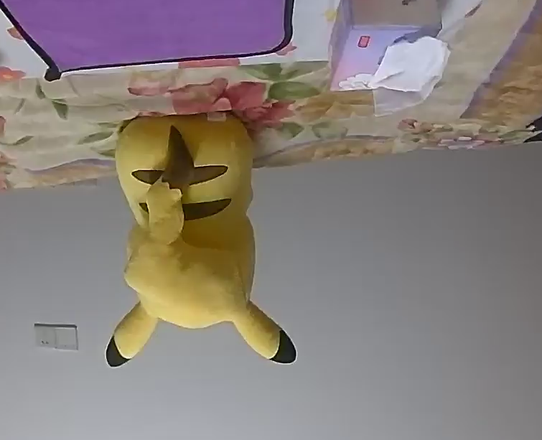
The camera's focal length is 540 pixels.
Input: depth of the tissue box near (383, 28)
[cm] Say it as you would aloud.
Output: Forty-six centimetres
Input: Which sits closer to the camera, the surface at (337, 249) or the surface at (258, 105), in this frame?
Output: The surface at (258, 105)
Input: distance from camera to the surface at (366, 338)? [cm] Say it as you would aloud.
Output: One hundred eighty-four centimetres
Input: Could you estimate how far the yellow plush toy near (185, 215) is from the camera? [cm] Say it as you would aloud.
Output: Eighty-six centimetres
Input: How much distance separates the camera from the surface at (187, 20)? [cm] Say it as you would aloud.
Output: Fifty-two centimetres
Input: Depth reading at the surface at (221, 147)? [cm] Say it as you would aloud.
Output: Eighty-five centimetres
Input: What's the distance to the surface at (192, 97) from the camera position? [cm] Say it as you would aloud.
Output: Seventy-nine centimetres
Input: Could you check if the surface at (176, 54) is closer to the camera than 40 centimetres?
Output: No
